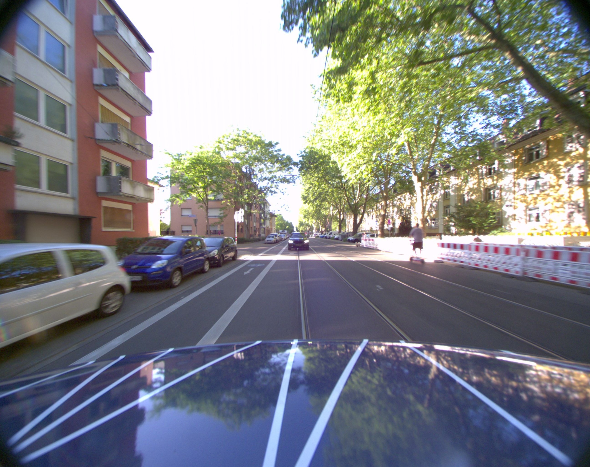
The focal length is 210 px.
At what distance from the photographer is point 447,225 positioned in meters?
31.5

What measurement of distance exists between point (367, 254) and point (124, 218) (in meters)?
16.5

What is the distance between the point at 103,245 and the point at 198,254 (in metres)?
7.31

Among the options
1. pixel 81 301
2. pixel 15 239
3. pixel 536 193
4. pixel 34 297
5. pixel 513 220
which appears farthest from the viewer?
pixel 513 220

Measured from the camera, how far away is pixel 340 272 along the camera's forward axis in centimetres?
892

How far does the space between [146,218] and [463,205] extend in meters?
36.2

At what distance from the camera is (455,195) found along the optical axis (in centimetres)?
2955

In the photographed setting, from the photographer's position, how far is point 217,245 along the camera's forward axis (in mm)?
12459

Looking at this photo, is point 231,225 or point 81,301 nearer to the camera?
point 81,301

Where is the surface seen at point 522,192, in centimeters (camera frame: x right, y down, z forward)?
(2228, -424, 2038)

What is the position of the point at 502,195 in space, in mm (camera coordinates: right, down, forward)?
(22823, -4429, 22860)

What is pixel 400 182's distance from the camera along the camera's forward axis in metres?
33.5

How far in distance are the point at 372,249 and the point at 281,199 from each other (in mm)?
20821

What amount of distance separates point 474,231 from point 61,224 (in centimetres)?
3355

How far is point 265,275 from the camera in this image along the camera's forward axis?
855 centimetres

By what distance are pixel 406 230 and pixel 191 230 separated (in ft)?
126

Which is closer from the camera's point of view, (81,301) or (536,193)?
(81,301)

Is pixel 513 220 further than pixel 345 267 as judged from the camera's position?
Yes

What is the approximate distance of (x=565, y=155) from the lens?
17.1 metres

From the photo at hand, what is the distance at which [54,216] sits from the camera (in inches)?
356

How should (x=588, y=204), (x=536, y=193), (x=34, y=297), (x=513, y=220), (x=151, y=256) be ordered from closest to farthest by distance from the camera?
(x=34, y=297) < (x=151, y=256) < (x=588, y=204) < (x=536, y=193) < (x=513, y=220)

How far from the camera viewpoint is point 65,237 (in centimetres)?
984

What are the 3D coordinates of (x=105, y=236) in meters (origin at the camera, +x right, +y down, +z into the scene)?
(-10.36, 0.04, 11.25)
